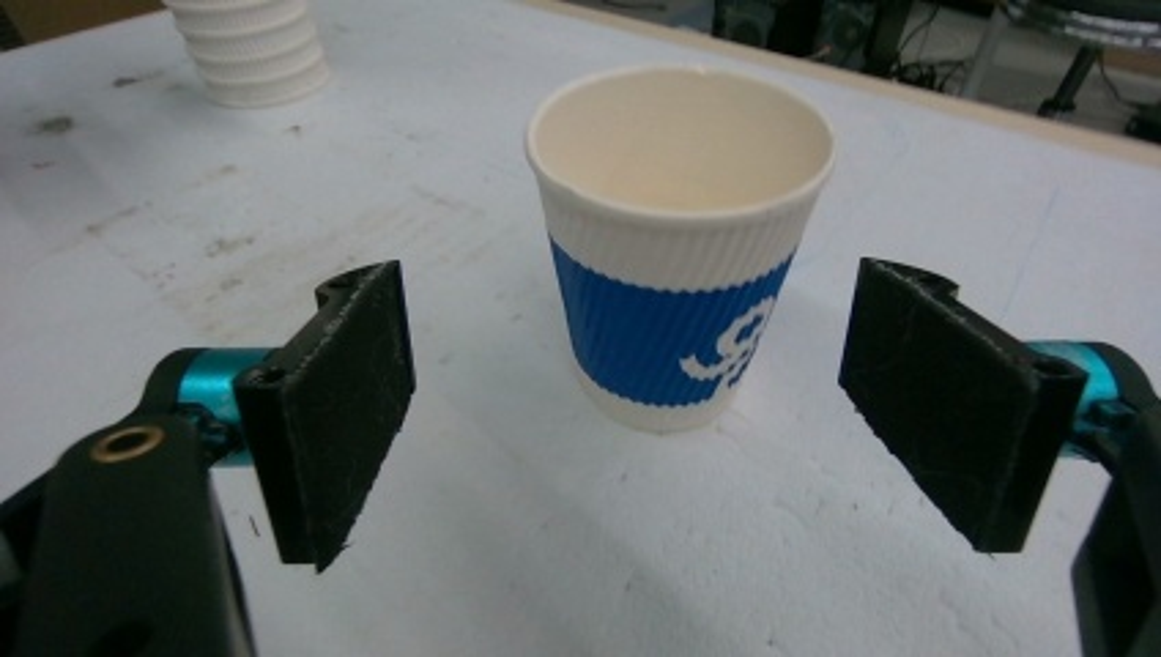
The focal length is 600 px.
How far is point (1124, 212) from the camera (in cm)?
26.7
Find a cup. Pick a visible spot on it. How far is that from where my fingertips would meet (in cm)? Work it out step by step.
Where the fingertips would meet: at (626, 373), depth ≈ 11.2 cm
Cup: at (683, 154), depth ≈ 18.4 cm
Ahead = object depth − fingertip depth = 18.4 − 11.2 = 7.2 cm
Right of the fingertips ≈ 2.3 cm
Down from the fingertips ≈ -6.2 cm
Straight-line distance = √(ahead² + right² + down²) = √(7.2² + 2.3² + (-6.2)²) = 9.8 cm
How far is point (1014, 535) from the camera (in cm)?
7.9
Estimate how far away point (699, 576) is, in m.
0.16
